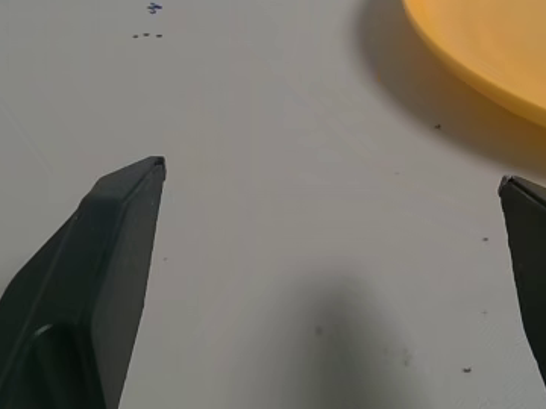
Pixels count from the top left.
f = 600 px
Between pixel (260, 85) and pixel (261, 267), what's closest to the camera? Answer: Pixel (261, 267), I think.
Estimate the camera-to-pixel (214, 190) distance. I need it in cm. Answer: About 20.0cm.
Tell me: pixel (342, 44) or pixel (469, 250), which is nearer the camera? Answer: Pixel (469, 250) sits closer.
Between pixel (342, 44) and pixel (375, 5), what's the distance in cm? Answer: I get 3.5cm.
